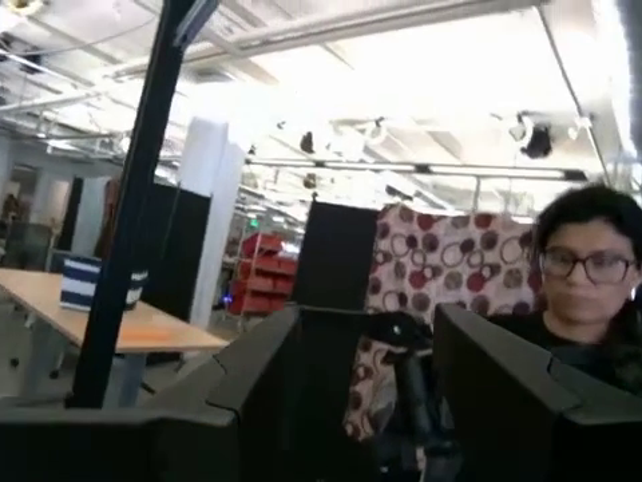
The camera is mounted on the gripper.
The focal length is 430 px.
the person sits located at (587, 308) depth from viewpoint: 0.67 meters
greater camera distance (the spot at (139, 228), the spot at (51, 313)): the spot at (51, 313)
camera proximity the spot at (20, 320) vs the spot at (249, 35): the spot at (249, 35)
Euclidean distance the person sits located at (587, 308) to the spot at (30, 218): 5.51 meters
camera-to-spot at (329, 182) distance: 5.24 meters
